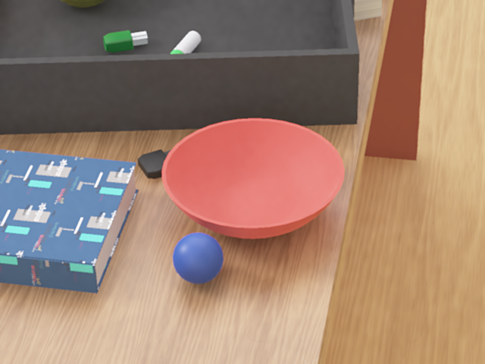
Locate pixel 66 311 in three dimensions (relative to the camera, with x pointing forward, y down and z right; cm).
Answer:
(113.6, 10.0, -13.6)

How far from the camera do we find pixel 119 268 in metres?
1.175

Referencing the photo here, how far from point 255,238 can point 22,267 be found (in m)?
0.186

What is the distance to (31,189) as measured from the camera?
1212mm

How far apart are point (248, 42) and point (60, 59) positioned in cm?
22.6

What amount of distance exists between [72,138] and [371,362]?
0.788 meters

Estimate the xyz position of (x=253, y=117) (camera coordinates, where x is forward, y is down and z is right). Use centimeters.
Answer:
(132.1, -5.8, 1.0)

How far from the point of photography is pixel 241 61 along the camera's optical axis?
128.5 cm

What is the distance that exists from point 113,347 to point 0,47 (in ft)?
1.461

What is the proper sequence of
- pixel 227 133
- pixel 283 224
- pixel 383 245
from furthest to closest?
pixel 383 245, pixel 227 133, pixel 283 224

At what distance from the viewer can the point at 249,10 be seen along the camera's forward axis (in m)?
1.486

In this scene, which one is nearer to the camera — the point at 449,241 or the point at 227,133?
the point at 227,133

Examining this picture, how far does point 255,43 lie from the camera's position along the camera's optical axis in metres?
1.435

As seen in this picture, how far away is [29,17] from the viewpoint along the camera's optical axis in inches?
58.39

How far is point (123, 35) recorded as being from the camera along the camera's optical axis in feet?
4.674

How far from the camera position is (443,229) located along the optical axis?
220.1 centimetres

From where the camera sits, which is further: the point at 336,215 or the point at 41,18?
the point at 41,18
